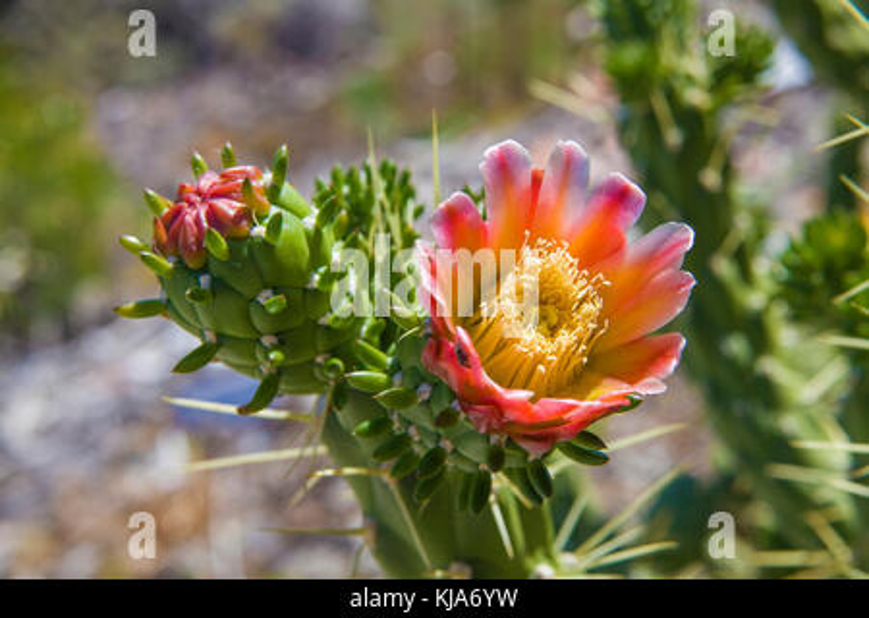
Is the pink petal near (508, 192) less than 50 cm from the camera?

Yes.

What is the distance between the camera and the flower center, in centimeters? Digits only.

24.2

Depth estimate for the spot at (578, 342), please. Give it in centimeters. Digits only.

24.2

